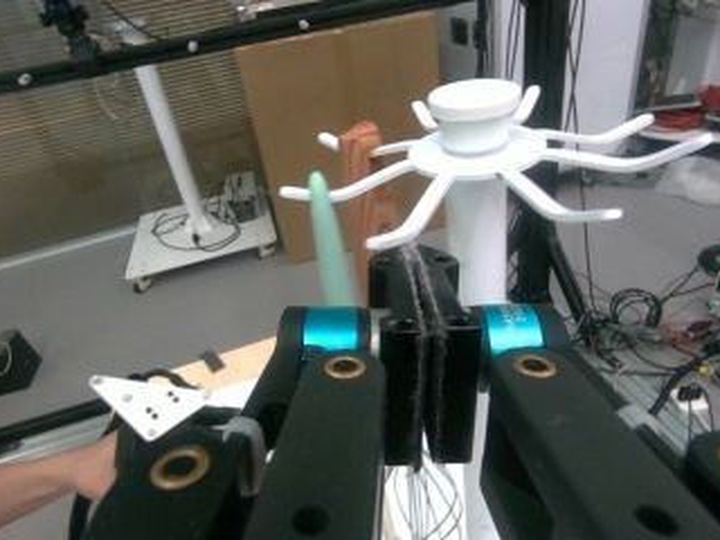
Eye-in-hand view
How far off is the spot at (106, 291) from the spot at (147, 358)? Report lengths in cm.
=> The distance is about 60.0 cm.
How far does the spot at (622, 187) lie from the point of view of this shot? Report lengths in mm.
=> That's 2287 mm.
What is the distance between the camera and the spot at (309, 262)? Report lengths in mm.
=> Around 2095 mm.
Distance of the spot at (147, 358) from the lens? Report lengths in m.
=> 1.728 m from the camera.
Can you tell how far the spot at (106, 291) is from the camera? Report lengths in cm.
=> Looks like 215.0 cm.
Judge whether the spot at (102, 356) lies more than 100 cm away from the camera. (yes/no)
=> yes
